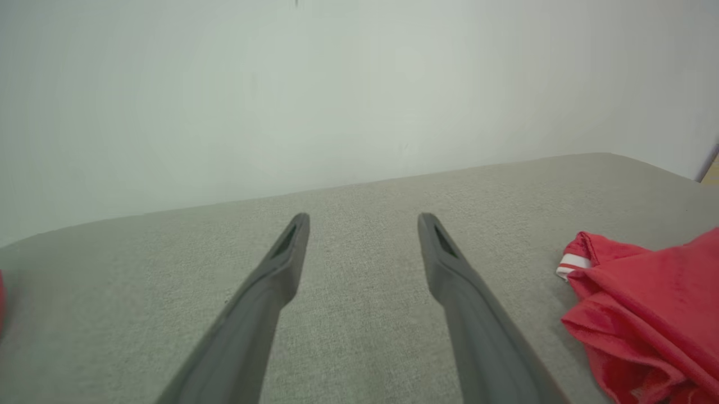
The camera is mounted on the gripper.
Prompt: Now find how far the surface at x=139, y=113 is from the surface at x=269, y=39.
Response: 23.5 centimetres

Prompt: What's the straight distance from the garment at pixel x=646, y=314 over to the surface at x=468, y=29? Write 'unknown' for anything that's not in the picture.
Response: 51.1 centimetres

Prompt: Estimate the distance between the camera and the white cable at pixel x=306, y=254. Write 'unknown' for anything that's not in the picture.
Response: unknown

